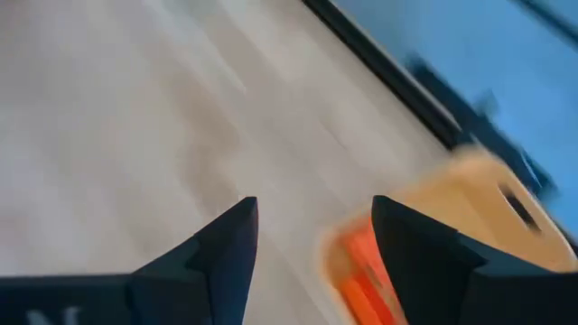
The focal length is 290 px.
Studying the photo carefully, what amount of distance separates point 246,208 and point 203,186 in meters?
0.303

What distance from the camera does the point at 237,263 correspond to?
7.6cm

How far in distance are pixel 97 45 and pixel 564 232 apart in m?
0.654

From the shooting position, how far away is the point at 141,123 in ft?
1.336

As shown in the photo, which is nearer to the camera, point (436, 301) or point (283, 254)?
point (436, 301)

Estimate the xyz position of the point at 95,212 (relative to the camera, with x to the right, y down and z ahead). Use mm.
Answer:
(-252, 67, 380)

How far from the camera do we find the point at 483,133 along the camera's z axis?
0.347 meters

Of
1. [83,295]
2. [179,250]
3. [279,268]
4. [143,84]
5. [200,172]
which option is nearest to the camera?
[83,295]

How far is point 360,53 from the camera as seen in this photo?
403 millimetres

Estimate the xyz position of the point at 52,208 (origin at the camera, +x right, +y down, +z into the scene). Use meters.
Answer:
(-0.312, 0.062, 0.385)

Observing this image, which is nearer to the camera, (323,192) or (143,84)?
(323,192)

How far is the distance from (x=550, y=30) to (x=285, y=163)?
5.366 ft

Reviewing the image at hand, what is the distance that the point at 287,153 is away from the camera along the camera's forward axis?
383 mm

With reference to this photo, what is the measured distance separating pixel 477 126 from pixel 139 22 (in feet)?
1.631

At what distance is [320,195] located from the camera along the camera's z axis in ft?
1.202

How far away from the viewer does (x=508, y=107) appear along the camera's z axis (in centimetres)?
124.5

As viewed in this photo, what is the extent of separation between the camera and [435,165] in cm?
36.3

